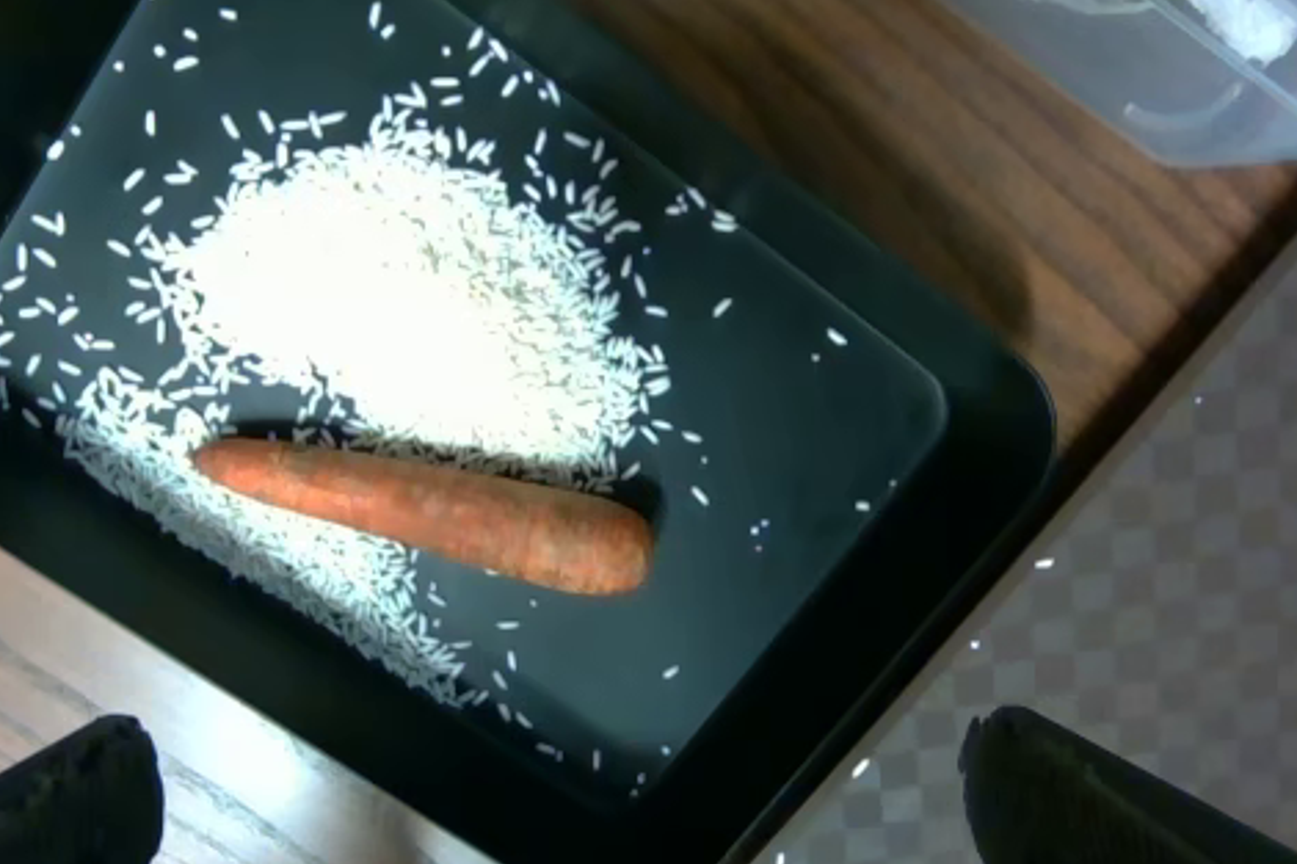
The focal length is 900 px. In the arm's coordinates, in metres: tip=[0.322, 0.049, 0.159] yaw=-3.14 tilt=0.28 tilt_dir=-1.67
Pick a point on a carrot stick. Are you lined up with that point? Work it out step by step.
Carrot stick: at (558, 539)
Where the gripper would land: (537, 458)
Offset right in the picture ≈ 0.005 m
Offset up in the picture ≈ -0.018 m
Picture right, in the arm's axes = (cos(yaw), sin(yaw)) = (cos(-3.14), sin(-3.14)) = (-1.000, -0.002)
Picture up, in the arm's axes = (-sin(yaw), cos(yaw)) = (0.002, -1.000)
Move = offset right * picture right + offset up * picture up = 0.005 * (-1.000, -0.002) + (-0.018) * (0.002, -1.000) = (-0.005, 0.018) m
New position = tip + move = (0.322, 0.049) + (-0.005, 0.018) = (0.317, 0.067) m
Distance to move = sqrt((-0.005)^2 + 0.018^2) = 0.019 m
Lined up (within 0.02 m)? 0.019 < 0.02, so yes
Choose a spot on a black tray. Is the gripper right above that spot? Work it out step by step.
Black tray: at (920, 412)
Where the gripper would land: (537, 458)
Offset right in the picture ≈ 0.110 m
Offset up in the picture ≈ 0.015 m
Picture right, in the arm's axes = (cos(yaw), sin(yaw)) = (cos(-3.14), sin(-3.14)) = (-1.000, -0.002)
Picture up, in the arm's axes = (-sin(yaw), cos(yaw)) = (0.002, -1.000)
Move = offset right * picture right + offset up * picture up = 0.110 * (-1.000, -0.002) + 0.015 * (0.002, -1.000) = (-0.110, -0.015) m
New position = tip + move = (0.322, 0.049) + (-0.110, -0.015) = (0.212, 0.034) m
Distance to move = sqrt((-0.110)^2 + (-0.015)^2) = 0.111 m
Lined up (within 0.02 m)? 0.111 >= 0.02, so no
